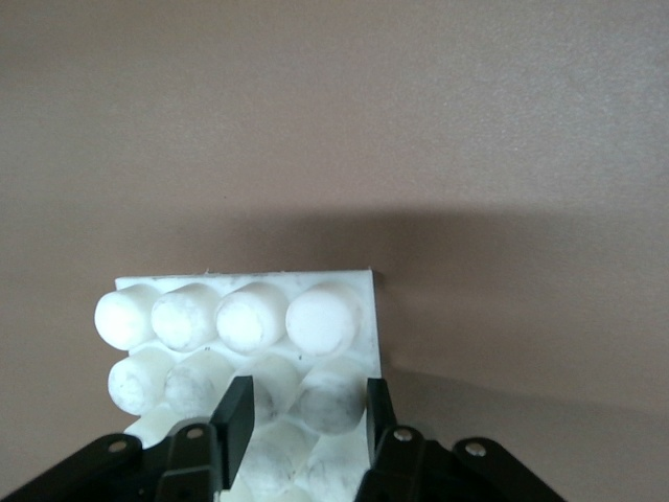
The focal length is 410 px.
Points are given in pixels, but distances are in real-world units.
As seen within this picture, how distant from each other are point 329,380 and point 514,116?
115 millimetres

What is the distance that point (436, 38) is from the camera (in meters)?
0.14

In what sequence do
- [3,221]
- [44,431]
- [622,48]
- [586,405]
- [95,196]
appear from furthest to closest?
[44,431] → [3,221] → [95,196] → [586,405] → [622,48]

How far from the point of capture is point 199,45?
173 mm

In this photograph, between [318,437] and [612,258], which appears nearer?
[612,258]

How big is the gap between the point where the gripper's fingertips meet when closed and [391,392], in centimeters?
3.5

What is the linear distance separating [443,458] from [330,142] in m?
0.12

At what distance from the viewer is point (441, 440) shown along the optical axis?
16.8cm

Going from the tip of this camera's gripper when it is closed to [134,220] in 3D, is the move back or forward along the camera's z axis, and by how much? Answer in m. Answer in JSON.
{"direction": "forward", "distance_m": 0.035}

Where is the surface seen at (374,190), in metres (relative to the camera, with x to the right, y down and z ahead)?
(0.015, -0.024, 0.160)

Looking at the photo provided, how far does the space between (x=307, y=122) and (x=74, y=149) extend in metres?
0.13

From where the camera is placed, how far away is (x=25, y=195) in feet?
0.72

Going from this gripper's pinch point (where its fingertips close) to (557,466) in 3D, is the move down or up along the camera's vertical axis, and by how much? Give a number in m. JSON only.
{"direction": "down", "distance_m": 0.023}

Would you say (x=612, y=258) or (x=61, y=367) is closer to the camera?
(x=612, y=258)

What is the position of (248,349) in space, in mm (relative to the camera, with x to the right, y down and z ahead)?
(-34, 38, 157)

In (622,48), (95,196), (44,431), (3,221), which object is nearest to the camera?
(622,48)

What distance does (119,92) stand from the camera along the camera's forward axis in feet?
0.62

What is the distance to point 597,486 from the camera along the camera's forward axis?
0.497 feet

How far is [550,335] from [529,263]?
0.092 ft

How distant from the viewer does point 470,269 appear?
0.15 metres

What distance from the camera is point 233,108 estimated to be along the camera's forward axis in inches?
6.78

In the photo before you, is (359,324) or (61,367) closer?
(359,324)

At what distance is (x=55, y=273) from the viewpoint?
222 mm

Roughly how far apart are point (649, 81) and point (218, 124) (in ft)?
0.52

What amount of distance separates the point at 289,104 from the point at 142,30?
80 mm

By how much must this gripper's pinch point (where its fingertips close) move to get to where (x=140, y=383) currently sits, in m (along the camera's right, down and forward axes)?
(-0.071, -0.006, 0.003)

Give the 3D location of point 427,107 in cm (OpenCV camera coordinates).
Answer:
(3.3, -5.4, 14.9)
